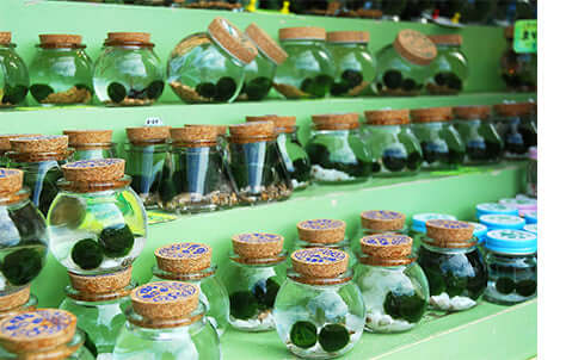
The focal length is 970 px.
Question: Which is bigger, really: the cork lid near [184, 258] or the small glass bottle near [391, 284]?
(A) the cork lid
(B) the small glass bottle
Answer: (B) the small glass bottle

Question: Distance, the blue plastic lid near [511, 242] to the glass jar near [96, 218]?
(A) 31.7 centimetres
(B) 48.7 centimetres
Answer: (B) 48.7 centimetres

Question: What's the depth of the cork stopper near [165, 299] in this frame?
(A) 81.9 centimetres
(B) 114.8 centimetres
Answer: (A) 81.9 centimetres

Question: How wide must the gripper open to fit around the jar with two moss balls near [128, 70]?
(A) 2.8 centimetres
(B) 4.9 centimetres
(C) 8.4 centimetres
(D) 14.4 centimetres
Answer: (C) 8.4 centimetres

Question: hey which is further back, the jar with two moss balls near [128, 70] or the glass jar near [96, 218]
(A) the jar with two moss balls
(B) the glass jar
Answer: (A) the jar with two moss balls

